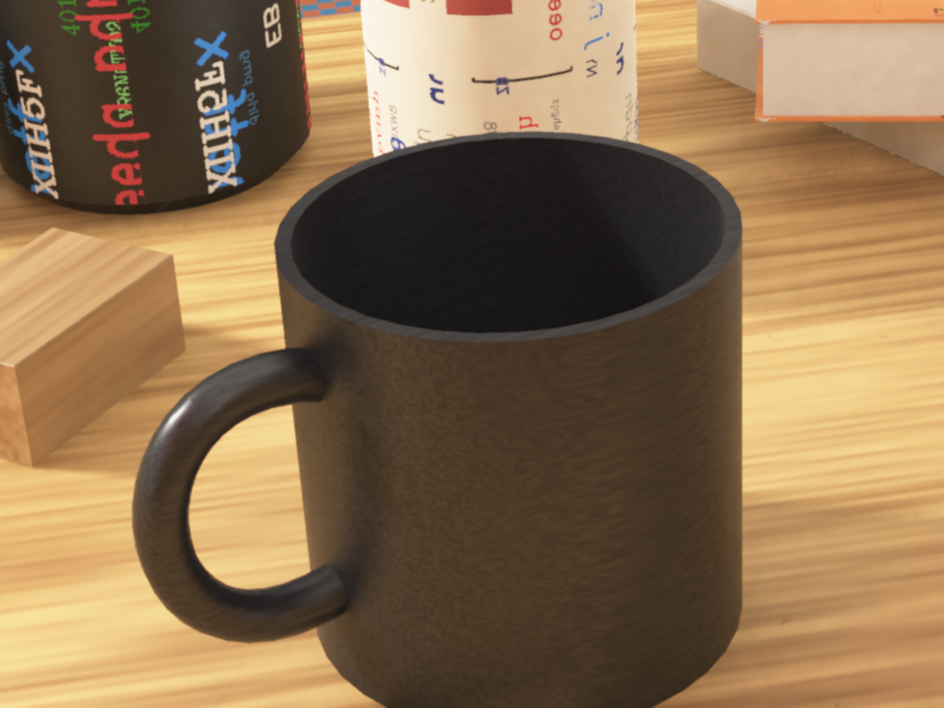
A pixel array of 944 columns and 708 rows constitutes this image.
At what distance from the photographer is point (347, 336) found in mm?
395

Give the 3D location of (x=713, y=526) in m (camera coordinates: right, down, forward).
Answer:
(0.044, 0.032, 0.423)

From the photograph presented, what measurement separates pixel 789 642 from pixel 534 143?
0.357 ft

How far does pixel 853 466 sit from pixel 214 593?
0.504 ft

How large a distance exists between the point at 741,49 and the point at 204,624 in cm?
31.6

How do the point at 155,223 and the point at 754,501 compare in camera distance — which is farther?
the point at 155,223

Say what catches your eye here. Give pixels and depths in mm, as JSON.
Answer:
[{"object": "mug", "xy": [491, 447], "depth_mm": 394}]

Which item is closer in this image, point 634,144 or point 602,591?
point 602,591

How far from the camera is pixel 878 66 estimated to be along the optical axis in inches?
23.05

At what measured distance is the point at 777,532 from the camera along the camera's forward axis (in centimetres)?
47.6

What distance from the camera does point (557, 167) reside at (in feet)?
1.496

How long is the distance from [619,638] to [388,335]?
0.074 meters

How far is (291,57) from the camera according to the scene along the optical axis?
0.629m

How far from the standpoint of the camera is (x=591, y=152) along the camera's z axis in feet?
1.482

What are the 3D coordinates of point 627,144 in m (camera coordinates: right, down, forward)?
(0.030, -0.041, 0.449)

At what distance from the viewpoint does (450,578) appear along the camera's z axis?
1.342 ft

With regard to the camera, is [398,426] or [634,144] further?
[634,144]

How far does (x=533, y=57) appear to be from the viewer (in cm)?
53.3
